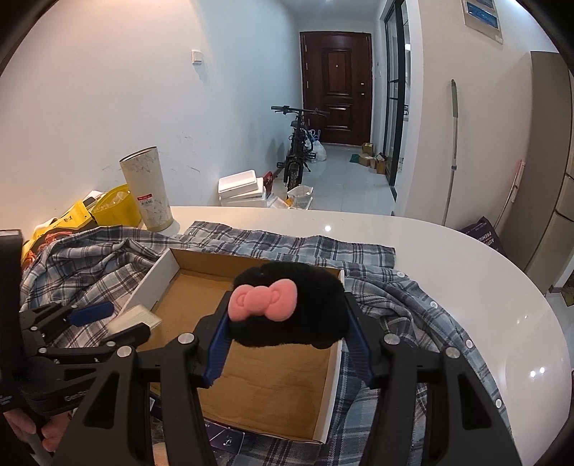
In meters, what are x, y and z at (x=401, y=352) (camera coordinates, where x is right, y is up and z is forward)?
(0.041, -0.040, 0.063)

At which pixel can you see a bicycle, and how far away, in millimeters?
[297,143], 2273 millimeters

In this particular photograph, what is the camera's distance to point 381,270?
0.960ft

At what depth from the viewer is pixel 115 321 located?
0.568 ft

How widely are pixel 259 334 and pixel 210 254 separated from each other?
211 millimetres

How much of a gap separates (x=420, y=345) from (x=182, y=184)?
1.189m

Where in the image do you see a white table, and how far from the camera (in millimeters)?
(466,258), 303 millimeters

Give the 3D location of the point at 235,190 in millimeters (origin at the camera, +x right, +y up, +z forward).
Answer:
(-313, 303, 1312)

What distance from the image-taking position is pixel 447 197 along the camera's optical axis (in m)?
1.129

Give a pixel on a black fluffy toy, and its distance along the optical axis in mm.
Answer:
[305, 315], 90 mm

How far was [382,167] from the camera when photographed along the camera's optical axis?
253.2 centimetres

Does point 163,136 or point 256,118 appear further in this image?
point 256,118

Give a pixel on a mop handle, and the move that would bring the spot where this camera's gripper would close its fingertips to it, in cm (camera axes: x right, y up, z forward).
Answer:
(455,137), offset (100.6, 64.1, 78.6)

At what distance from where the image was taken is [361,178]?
245.3 cm

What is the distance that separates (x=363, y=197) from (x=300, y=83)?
8.248 ft

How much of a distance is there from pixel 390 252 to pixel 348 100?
150.67 inches

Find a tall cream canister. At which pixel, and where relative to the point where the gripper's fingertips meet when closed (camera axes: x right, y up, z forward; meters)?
(147, 190), offset (-0.266, 0.131, 0.224)

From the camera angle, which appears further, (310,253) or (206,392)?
(310,253)

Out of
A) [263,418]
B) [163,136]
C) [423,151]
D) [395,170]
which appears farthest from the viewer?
[395,170]

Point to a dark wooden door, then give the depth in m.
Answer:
[335,86], 3.047 m

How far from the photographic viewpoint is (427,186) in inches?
46.16

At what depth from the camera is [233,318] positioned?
0.294 feet

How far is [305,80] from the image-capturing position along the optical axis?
121.82 inches
